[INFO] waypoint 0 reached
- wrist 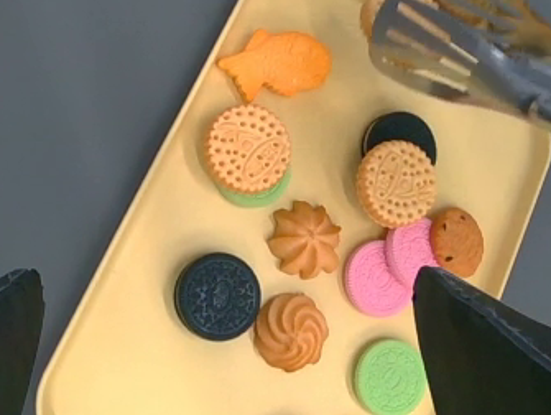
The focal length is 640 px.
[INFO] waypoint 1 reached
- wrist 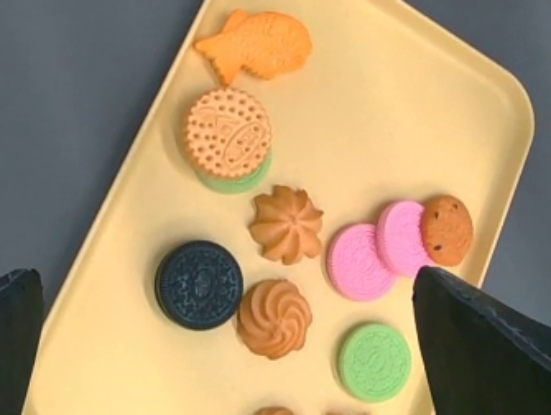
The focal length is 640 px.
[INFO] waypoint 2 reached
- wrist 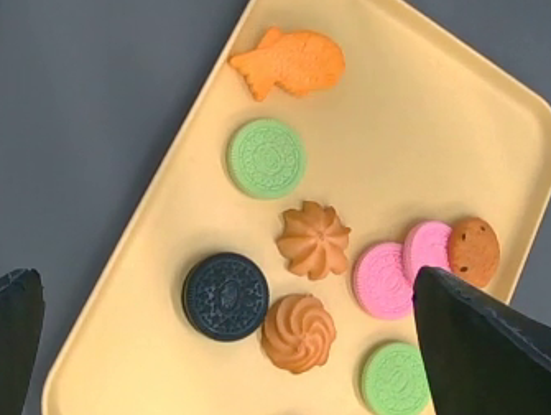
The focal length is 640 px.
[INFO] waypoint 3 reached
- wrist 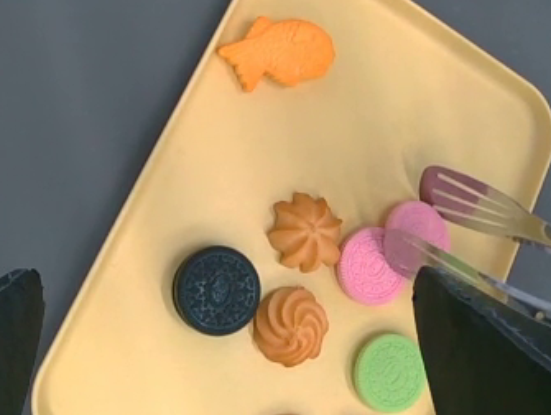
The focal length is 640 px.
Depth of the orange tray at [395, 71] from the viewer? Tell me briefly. It's roughly 15 inches from the lens.
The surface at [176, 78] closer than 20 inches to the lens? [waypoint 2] Yes.
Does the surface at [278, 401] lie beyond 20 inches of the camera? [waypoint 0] No.
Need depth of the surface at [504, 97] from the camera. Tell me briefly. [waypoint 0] I'd estimate 11 inches.
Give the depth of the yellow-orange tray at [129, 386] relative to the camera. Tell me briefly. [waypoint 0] Somewhere near 13 inches.
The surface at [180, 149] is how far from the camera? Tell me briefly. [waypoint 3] About 13 inches.
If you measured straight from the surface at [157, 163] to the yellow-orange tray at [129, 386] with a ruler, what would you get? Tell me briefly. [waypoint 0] I get 4 inches.
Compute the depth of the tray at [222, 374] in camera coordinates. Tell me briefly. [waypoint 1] About 13 inches from the camera.
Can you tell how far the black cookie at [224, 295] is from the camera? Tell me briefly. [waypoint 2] About 13 inches.
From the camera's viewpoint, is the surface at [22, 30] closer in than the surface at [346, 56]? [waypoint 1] Yes.
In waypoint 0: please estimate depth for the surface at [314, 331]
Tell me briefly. 14 inches or so.
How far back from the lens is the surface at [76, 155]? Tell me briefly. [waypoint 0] 13 inches from the camera.
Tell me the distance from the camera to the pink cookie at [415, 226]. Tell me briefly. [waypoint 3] Around 15 inches.
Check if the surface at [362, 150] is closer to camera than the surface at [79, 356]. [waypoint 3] No.
